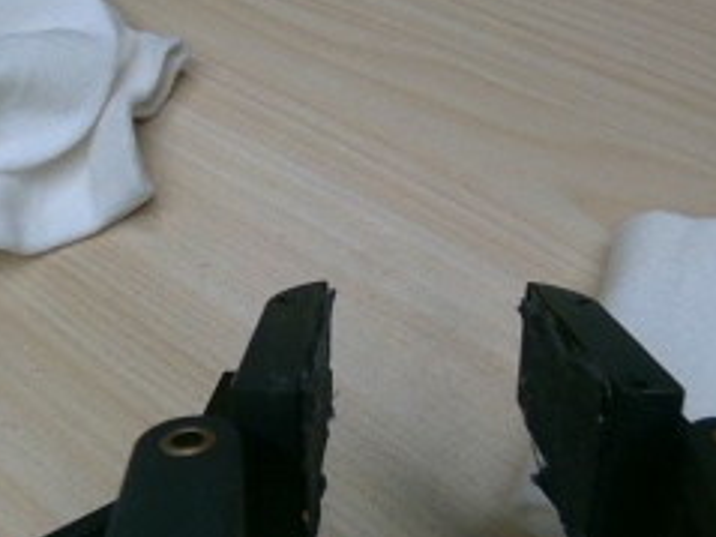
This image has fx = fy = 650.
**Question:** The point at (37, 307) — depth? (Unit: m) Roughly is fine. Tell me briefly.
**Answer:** Its depth is about 0.16 m.

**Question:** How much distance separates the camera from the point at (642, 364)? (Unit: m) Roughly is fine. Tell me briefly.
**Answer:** Approximately 0.07 m.

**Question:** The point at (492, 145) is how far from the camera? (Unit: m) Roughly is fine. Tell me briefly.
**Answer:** Maybe 0.19 m.

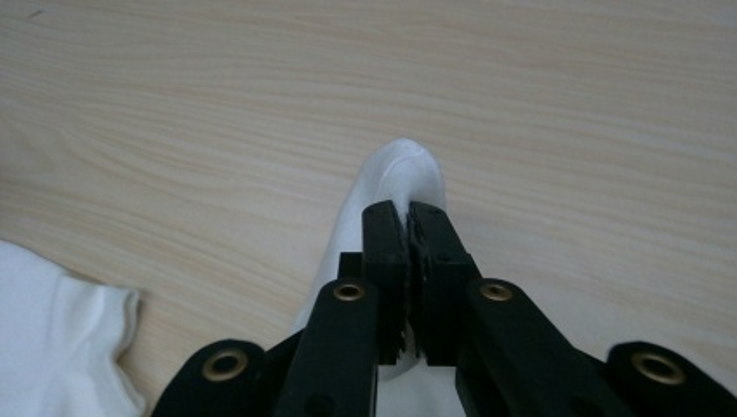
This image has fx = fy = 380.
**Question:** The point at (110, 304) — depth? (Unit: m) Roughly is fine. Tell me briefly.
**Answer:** Its depth is about 0.19 m.

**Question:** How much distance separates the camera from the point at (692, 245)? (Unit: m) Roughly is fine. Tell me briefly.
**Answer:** Approximately 0.17 m.

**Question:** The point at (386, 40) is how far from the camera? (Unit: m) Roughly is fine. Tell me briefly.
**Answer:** Maybe 0.28 m.

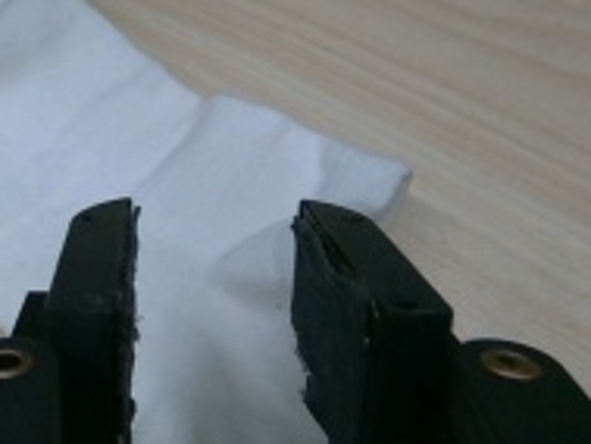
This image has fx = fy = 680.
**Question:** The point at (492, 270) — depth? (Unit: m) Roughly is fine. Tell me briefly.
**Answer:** Its depth is about 0.16 m.

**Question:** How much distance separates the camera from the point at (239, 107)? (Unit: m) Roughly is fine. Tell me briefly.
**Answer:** Approximately 0.17 m.

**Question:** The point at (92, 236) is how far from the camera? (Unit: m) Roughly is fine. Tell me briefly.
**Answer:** Maybe 0.08 m.

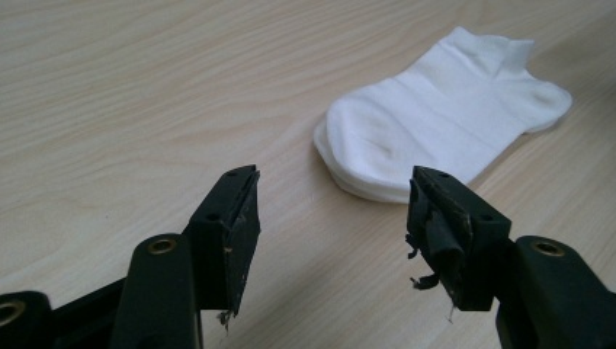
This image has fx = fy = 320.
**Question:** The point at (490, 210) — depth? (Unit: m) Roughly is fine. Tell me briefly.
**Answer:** Its depth is about 0.07 m.

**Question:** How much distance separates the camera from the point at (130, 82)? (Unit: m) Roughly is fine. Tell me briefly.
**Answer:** Approximately 0.19 m.

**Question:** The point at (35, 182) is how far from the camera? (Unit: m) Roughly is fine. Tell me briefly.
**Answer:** Maybe 0.15 m.

